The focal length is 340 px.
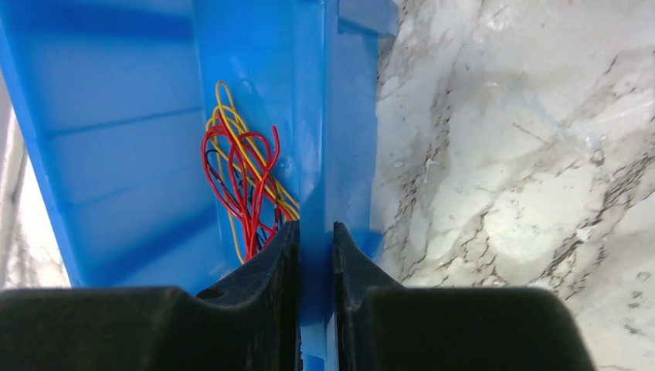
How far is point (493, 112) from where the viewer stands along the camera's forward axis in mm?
181

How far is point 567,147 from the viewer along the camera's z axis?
17.3 centimetres

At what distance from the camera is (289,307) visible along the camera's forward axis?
97mm

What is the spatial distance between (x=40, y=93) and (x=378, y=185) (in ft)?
0.593

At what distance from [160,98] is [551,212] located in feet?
0.790

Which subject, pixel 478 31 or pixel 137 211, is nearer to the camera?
pixel 478 31

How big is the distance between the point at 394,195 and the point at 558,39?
11.8 cm

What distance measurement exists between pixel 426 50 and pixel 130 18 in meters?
0.164

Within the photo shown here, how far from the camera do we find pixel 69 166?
0.163 meters

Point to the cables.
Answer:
(243, 166)

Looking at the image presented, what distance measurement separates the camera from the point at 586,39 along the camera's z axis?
6.16 inches

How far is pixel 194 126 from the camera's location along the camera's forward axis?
0.235 meters

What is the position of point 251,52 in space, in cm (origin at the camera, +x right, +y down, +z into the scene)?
(-5.1, -8.8, 21.7)

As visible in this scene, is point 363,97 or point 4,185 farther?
point 4,185

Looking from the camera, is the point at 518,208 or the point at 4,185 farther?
the point at 4,185

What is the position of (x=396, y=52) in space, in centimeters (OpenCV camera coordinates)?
(3.8, -7.6, 18.9)

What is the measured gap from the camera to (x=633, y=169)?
16.6cm

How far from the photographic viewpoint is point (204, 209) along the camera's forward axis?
0.253 metres
